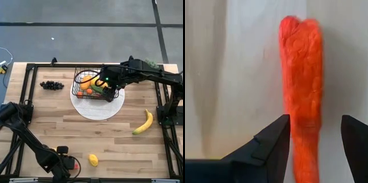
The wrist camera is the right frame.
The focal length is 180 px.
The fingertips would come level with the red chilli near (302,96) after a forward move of 1.1 cm.
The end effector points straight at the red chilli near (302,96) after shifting 1.0 cm left and 1.4 cm up.
